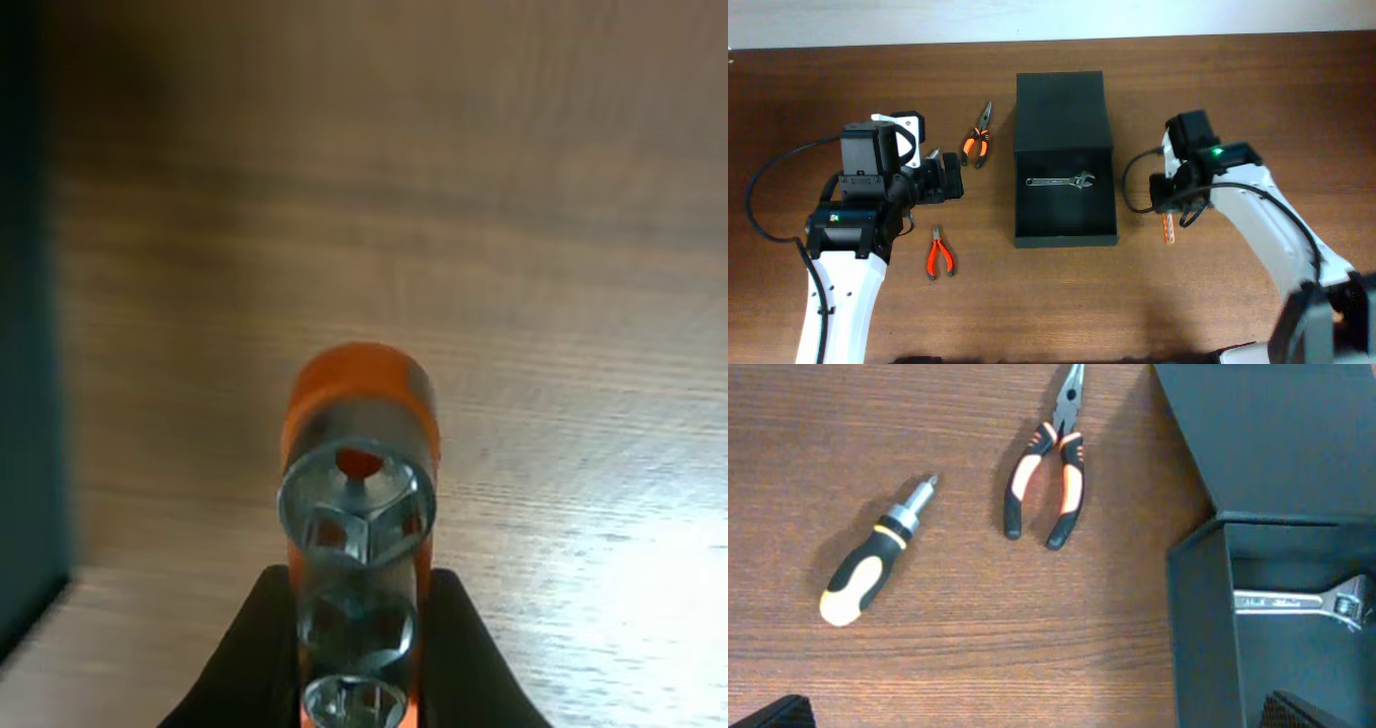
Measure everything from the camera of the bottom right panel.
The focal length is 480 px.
Along the direction of approach, how far does the container at (1331, 449) lie ahead of the tips? A rough figure will do. Looks like 257 mm.
How far does the hand need to go straight ahead to be even with the black-and-yellow screwdriver at (876, 551)? A rough figure will do. 197 mm in the pointing direction.
How far does the camera sit from the long-nose pliers at (1073, 473)? A rough figure will do. Roughly 337 mm from the viewpoint.
Exercise: find the lateral displacement from the fingertips to the long-nose pliers at (1073, 473). A rough figure will do. Best guess: 24 mm right.
